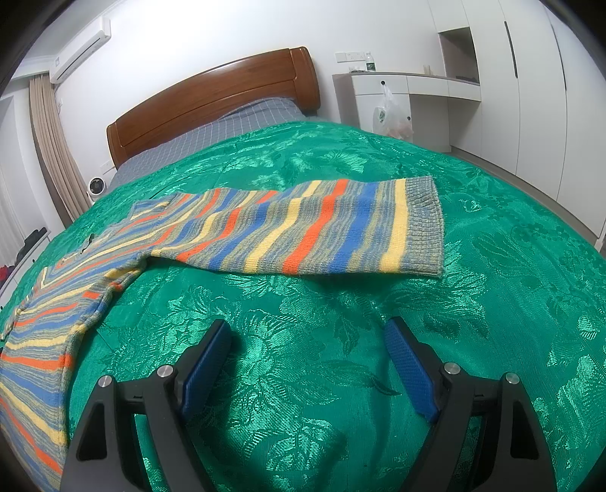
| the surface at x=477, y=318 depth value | 0.085m. |
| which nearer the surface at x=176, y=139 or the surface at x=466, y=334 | The surface at x=466, y=334. |
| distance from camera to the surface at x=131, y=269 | 0.172m. |
